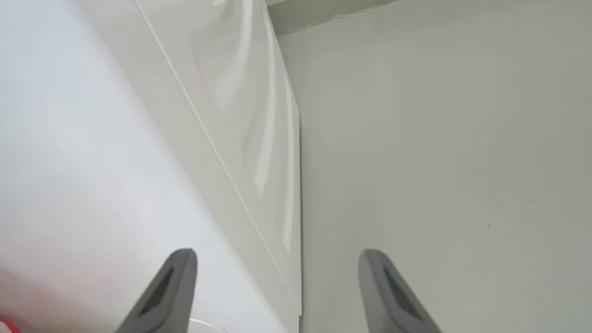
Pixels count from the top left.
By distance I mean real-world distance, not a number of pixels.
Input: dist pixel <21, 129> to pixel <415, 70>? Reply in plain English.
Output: I get 27 inches.
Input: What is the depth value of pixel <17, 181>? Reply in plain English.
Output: I'd estimate 9 inches.
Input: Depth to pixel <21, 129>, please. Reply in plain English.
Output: Maybe 8 inches.
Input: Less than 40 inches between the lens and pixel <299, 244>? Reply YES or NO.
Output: YES.
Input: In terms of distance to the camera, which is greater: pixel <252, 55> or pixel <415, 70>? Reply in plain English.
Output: Pixel <415, 70>, I'd say.
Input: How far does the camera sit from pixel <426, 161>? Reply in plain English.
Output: 24 inches from the camera.
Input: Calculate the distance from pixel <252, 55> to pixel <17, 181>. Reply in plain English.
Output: About 12 inches.
